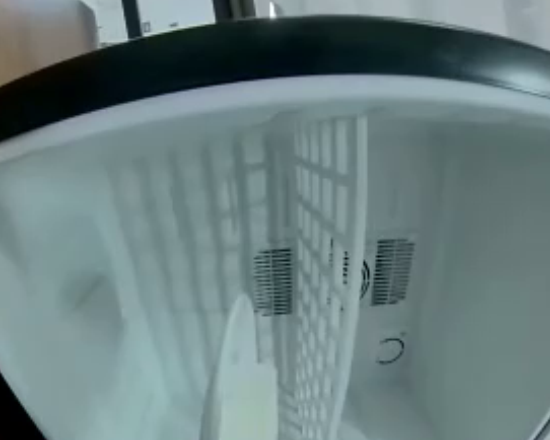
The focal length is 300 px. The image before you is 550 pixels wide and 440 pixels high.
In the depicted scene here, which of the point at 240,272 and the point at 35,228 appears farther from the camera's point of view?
the point at 240,272

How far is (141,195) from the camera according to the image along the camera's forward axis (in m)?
0.293

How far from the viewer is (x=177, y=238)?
312 millimetres

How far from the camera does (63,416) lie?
0.150 m

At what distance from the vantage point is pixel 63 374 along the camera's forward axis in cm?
16.6

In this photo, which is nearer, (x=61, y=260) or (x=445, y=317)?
(x=61, y=260)

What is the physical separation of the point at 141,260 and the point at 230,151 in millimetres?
150

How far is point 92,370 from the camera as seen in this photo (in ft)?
0.672

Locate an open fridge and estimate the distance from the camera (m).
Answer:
(469, 295), 0.316 m

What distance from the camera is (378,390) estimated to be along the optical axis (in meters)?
0.386

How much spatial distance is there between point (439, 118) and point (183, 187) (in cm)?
26.9

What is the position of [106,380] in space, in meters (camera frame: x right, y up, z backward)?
(-0.153, -0.143, -0.224)

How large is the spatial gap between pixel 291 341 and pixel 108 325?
22.2cm

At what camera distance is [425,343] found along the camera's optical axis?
1.233 ft

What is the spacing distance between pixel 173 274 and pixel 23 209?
18.4cm

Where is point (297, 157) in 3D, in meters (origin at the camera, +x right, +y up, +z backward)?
(0.021, 0.059, -0.300)

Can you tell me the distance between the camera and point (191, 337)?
1.139 feet

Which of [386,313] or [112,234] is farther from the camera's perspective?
[386,313]
